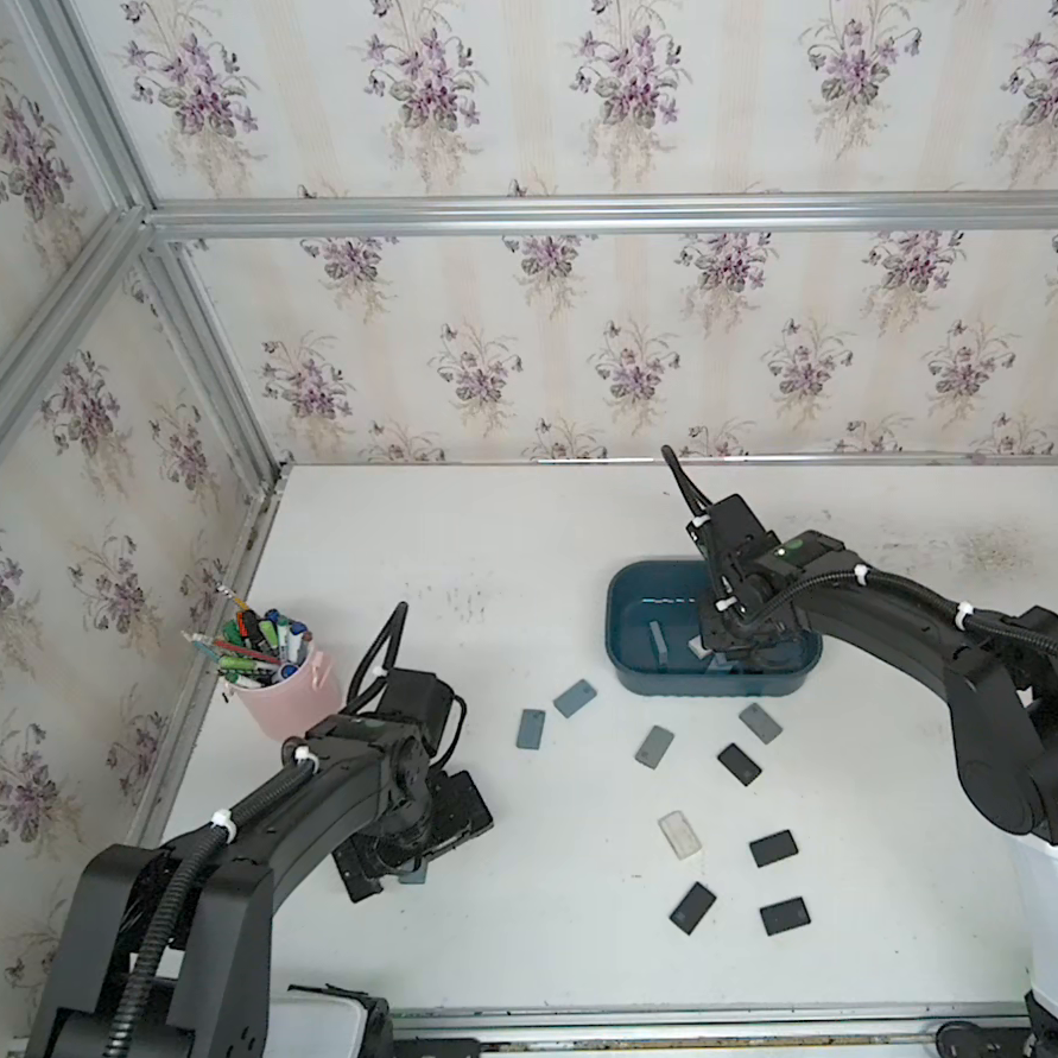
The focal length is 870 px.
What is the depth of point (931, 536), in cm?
114.2
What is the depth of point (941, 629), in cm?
59.8
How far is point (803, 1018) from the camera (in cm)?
79.9
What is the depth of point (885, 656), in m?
0.647
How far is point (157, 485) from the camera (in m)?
1.013
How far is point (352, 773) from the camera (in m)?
0.590
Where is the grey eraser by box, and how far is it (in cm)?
(766, 729), 96.2 cm
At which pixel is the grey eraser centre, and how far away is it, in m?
(657, 740), 0.949 m
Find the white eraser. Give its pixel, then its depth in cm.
(683, 842), 87.2 cm
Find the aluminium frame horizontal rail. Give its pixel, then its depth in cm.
(555, 214), 97.1 cm
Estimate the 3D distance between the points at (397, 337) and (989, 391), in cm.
79.0
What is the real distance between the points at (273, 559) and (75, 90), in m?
0.545
